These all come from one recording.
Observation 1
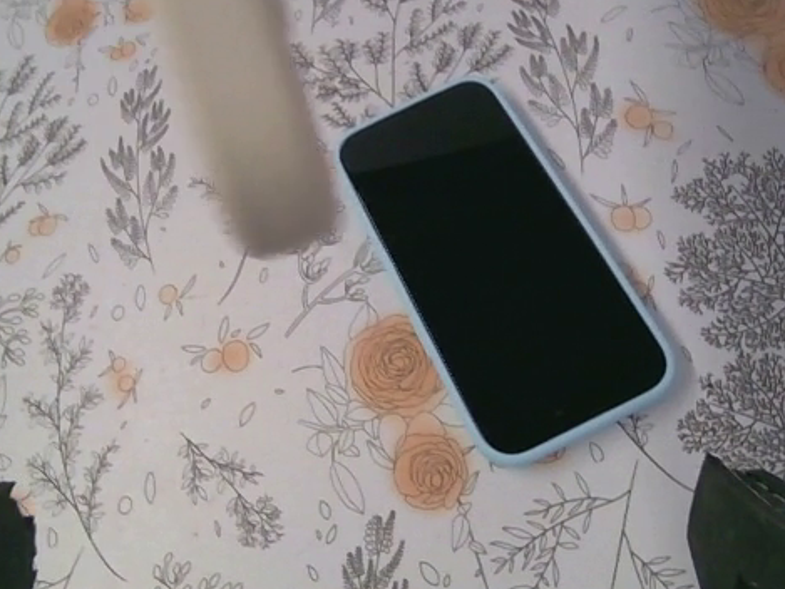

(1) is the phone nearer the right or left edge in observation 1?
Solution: right
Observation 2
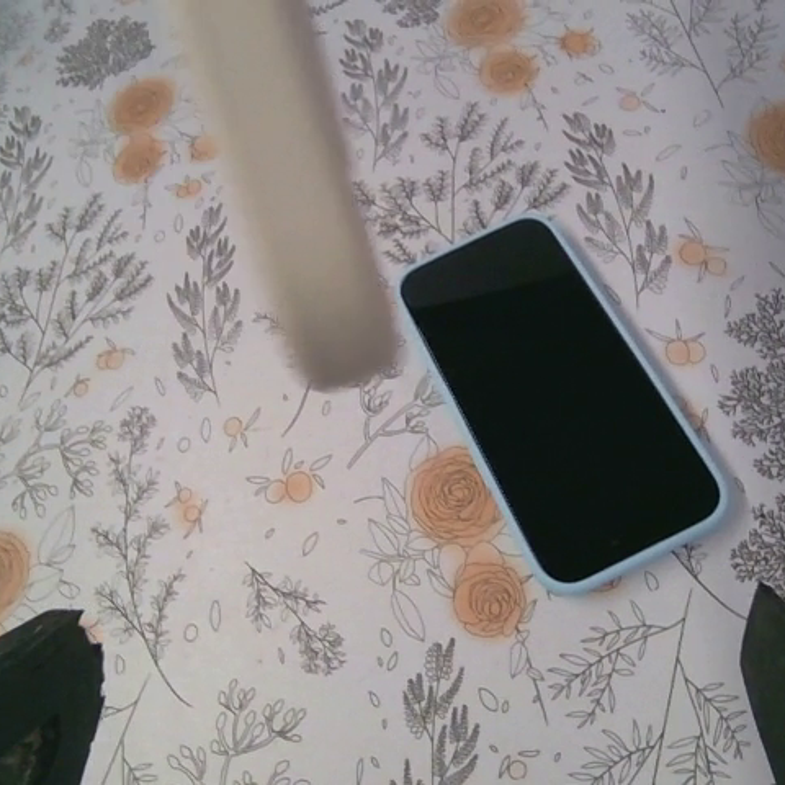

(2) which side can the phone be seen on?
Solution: right
